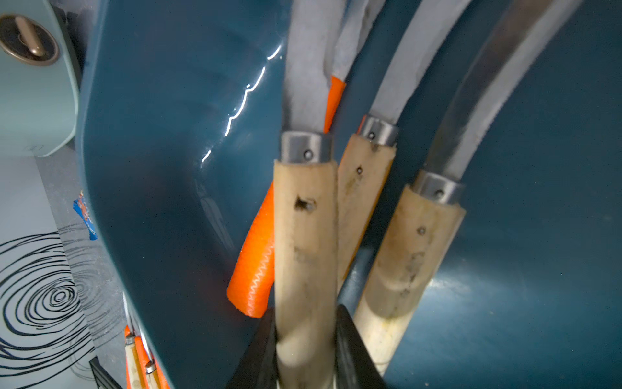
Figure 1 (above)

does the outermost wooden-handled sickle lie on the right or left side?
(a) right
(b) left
(a)
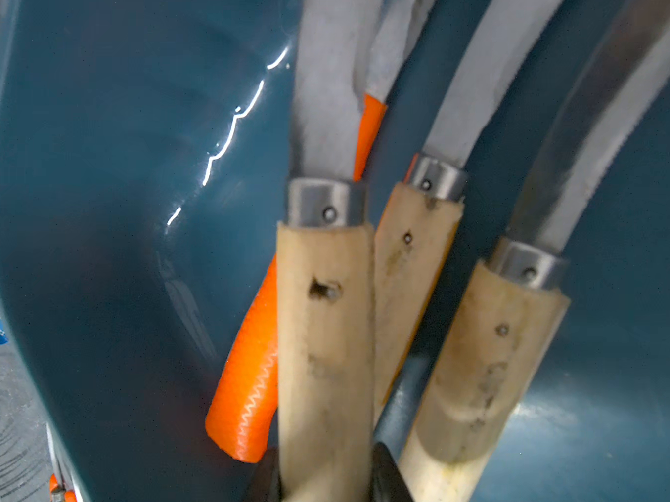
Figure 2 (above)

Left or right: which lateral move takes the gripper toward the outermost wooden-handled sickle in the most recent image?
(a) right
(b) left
(a)
